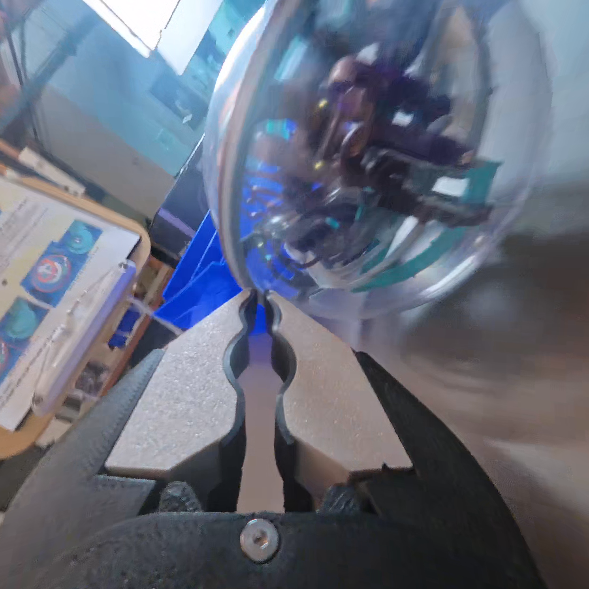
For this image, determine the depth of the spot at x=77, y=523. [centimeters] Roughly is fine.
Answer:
5 centimeters from the camera.
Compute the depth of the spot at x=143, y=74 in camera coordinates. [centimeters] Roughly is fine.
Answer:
Roughly 458 centimeters from the viewpoint.
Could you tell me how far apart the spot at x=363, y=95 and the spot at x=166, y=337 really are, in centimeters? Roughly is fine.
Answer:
169 centimeters
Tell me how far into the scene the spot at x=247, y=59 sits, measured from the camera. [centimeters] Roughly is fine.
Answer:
Somewhere near 11 centimeters.
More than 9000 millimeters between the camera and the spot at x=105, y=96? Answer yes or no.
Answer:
No
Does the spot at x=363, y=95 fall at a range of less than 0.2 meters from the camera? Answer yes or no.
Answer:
Yes
